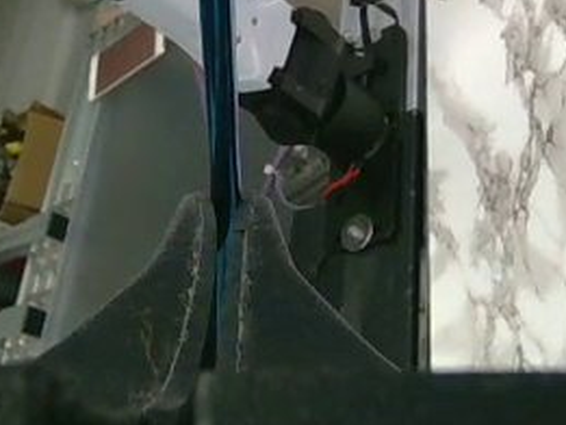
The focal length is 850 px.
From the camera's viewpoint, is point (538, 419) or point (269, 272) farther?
point (269, 272)

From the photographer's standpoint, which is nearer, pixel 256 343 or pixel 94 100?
pixel 256 343

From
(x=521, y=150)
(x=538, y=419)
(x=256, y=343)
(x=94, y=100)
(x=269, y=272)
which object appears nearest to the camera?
(x=538, y=419)

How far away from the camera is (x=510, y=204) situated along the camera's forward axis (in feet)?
1.916

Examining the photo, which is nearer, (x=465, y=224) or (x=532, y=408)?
(x=532, y=408)

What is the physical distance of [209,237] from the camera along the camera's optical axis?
4.77 inches

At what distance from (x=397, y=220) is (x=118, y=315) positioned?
0.563m

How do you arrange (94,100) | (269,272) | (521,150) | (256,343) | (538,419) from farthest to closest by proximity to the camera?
(94,100) > (521,150) > (269,272) > (256,343) > (538,419)

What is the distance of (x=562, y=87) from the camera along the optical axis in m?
0.585

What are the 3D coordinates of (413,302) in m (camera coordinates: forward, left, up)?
(0.613, -0.091, -0.062)

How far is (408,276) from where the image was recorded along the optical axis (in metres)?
0.624

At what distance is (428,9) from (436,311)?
0.265 m

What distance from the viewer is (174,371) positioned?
0.254 ft

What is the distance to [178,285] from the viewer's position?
0.102m

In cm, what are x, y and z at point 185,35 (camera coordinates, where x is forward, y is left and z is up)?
(55.0, 6.4, 11.6)

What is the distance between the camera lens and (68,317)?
3.090ft

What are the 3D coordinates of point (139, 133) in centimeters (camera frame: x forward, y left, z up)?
(98.2, 16.6, 9.3)

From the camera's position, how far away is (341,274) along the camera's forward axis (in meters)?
0.673

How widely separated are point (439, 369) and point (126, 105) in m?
0.586

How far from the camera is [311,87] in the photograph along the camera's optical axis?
60.2cm

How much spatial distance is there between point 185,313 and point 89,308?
85.0cm

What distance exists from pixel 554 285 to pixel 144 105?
59.2 centimetres

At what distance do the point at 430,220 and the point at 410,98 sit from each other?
0.375ft
